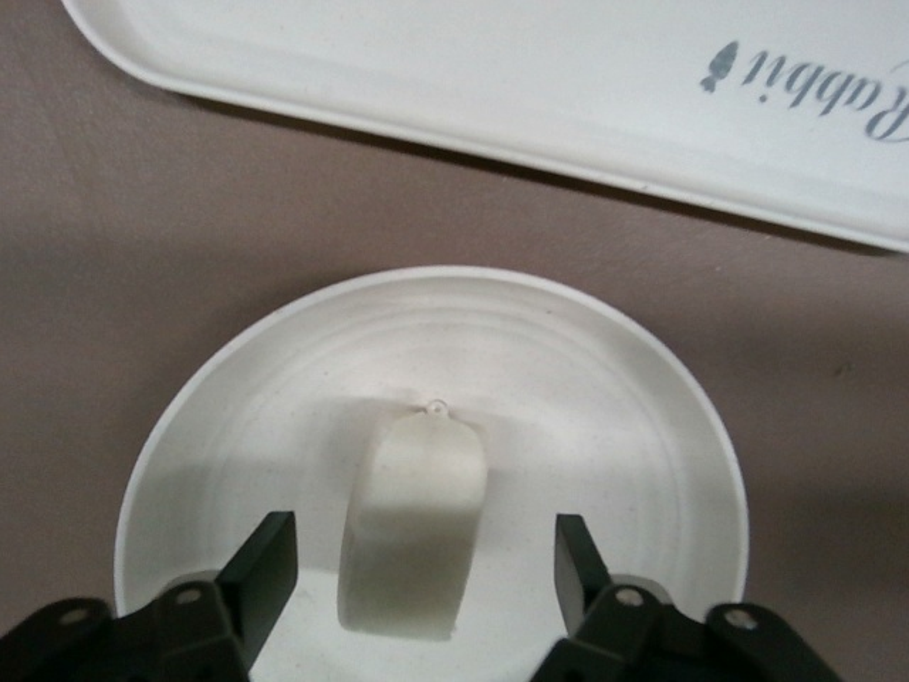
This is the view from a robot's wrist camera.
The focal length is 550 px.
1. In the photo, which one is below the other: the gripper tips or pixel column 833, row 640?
Pixel column 833, row 640.
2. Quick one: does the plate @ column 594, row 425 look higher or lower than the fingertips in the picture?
Higher.
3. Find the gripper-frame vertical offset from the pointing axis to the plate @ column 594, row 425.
Up: 1.4 inches.
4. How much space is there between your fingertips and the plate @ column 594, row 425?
2.7 inches.
